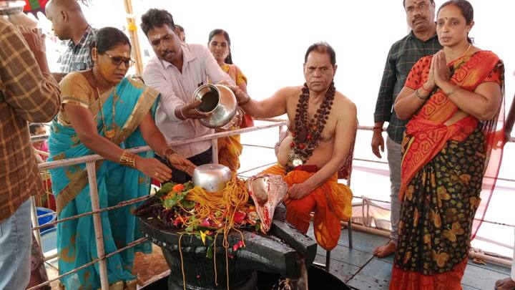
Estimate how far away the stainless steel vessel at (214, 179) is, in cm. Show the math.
Edge pixels: (192, 178), (231, 177)
Real span ~ 20.4 cm
Span in the image = sqrt((231 - 192)**2 + (178 - 177)**2) = 39 px
Focal length ~ 360 px
Depth = focal length * real span / span in the image = 360 * 20.4 / 39 = 188.3 cm
